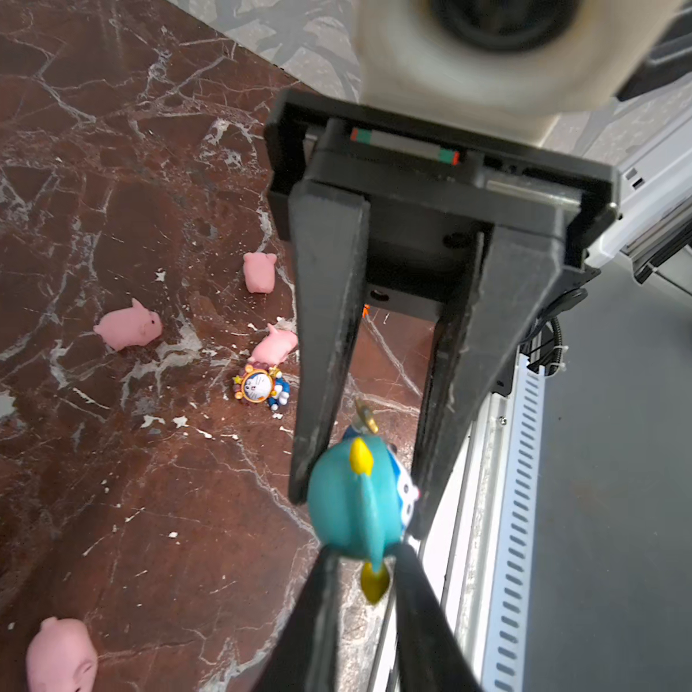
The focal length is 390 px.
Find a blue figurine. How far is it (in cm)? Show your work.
Position in the image: (364, 493)
Opposite edges: (317, 534), (409, 476)
Apparent size = √((409 − 317)² + (534 − 476)²) = 109 px
True size ≈ 2.6 cm
Distance from the camera = focal length × true size / apparent size = 390 × 2.6 / 109 = 9.3 cm
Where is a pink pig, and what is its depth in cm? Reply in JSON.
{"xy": [133, 325], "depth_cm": 33.3}
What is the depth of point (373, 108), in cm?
10.9
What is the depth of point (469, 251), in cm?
11.4
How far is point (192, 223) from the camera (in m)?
0.427
